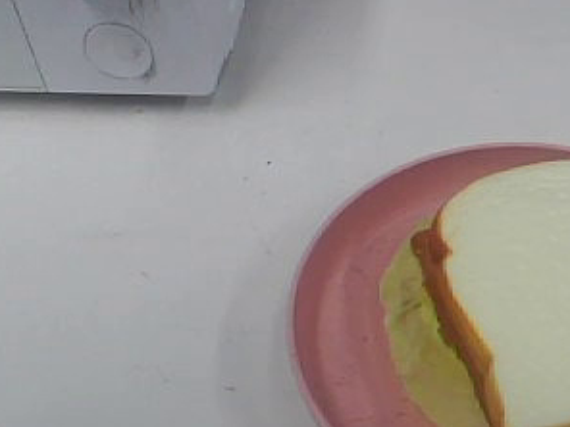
Question: I'd like to know the distance between the plate at pixel (351, 360) and the surface at (484, 81). Use mm.
Answer: around 209 millimetres

Question: I'd like to know the distance between the surface at (180, 279) and the surface at (83, 20). Use mm.
Answer: around 145 millimetres

Question: I'd like to know the distance between the surface at (216, 358) and the surface at (289, 343). Use mm.
Answer: around 47 millimetres

Question: I'd like to know the distance between the surface at (193, 195) and the surface at (468, 143). Use mm.
Answer: around 149 millimetres

